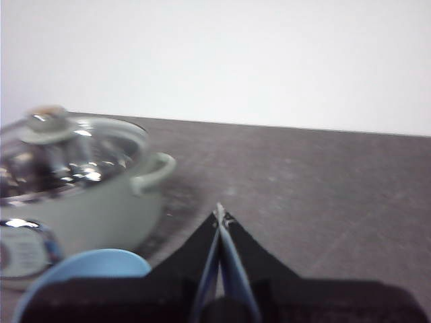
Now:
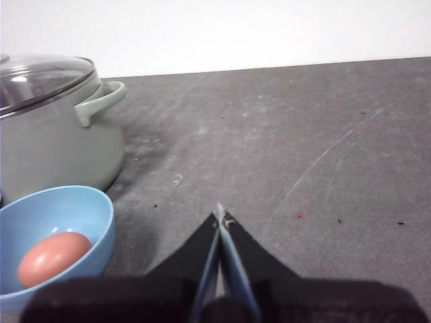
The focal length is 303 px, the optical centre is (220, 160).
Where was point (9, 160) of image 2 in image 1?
[72, 224]
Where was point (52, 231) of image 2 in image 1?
hidden
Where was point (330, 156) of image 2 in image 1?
[349, 240]
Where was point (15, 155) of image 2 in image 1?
[78, 220]
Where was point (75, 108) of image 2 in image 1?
[130, 180]
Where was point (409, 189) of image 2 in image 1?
[419, 289]
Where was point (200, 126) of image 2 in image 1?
[229, 186]
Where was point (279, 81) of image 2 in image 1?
[307, 145]
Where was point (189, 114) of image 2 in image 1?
[220, 171]
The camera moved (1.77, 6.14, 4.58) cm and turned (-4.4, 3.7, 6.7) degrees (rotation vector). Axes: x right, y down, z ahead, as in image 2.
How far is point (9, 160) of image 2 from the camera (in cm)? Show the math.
Same point in image 1: (72, 224)
Lens distortion: small
Corrected for the turn = (72, 224) rotated by (4.4, -3.7, -6.7) degrees = (57, 220)
Shift in y = 220 - 160 = 60 px
Pixels from centre = 220 - 160 = 60 px
Depth = (focal length × move down - pixels from centre × move ahead) / shift = (303 × 6.14 - 60 × 4.58) / 60 = (1860.42 - 274.8) / 60 = 1585.62 / 60 = 26.4 cm
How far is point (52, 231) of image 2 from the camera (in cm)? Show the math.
Same point in image 1: hidden, so can't triangulate
Estimated depth ≈ 29.7 cm
